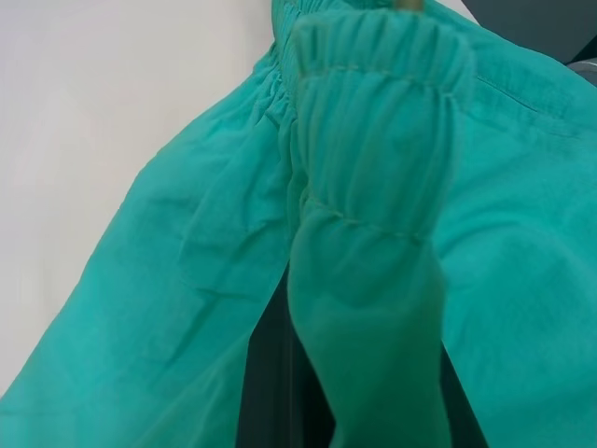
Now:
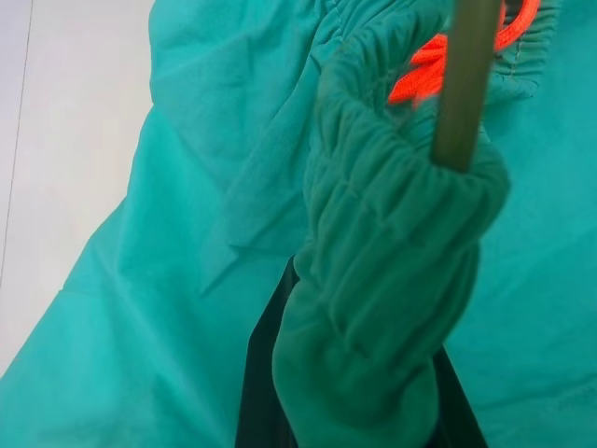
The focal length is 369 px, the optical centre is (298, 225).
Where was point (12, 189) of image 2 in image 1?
out of view
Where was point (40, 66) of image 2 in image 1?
out of view
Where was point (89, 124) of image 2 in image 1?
out of view
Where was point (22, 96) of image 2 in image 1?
out of view
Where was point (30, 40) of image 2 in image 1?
out of view
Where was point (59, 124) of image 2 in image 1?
out of view
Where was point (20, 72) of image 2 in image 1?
out of view
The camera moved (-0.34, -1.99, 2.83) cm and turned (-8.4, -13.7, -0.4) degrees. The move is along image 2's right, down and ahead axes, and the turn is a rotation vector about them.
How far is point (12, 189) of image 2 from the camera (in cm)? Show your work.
Same point in image 1: out of view, so can't triangulate
Depth by eye: about 24.4 cm
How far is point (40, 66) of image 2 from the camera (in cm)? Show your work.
Same point in image 1: out of view, so can't triangulate
Depth by eye: about 26.9 cm
